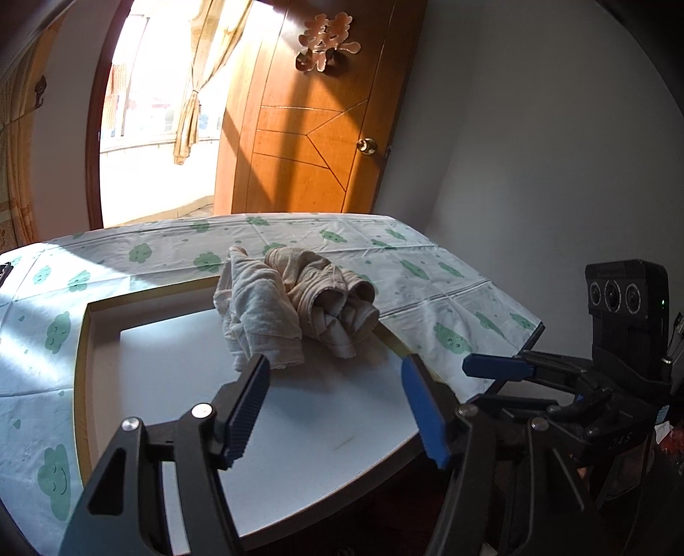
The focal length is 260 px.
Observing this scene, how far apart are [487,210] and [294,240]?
0.617 m

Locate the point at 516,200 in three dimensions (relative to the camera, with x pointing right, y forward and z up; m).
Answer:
(0.549, 0.611, 0.277)

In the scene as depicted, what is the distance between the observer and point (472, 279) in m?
0.475

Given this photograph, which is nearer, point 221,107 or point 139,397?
point 139,397

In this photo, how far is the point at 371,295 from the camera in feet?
0.757

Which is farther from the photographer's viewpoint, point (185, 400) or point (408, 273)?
point (408, 273)

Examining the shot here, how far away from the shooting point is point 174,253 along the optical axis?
1.076ft

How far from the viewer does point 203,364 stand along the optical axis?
0.641 feet

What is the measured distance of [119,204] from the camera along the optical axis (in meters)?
1.568

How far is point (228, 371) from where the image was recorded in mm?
197

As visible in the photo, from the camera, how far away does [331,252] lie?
0.425 meters

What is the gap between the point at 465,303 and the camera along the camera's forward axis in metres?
0.385

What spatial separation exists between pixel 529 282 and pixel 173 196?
2658 millimetres

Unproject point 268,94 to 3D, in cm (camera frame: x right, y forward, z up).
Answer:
(-26.4, 82.3, 81.2)

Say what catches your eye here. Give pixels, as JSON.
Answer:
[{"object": "open drawer", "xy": [103, 342]}]

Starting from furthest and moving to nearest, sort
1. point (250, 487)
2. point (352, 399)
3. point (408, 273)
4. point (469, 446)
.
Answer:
1. point (408, 273)
2. point (352, 399)
3. point (250, 487)
4. point (469, 446)

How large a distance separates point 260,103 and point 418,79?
2.086 ft

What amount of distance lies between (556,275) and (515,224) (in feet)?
0.689
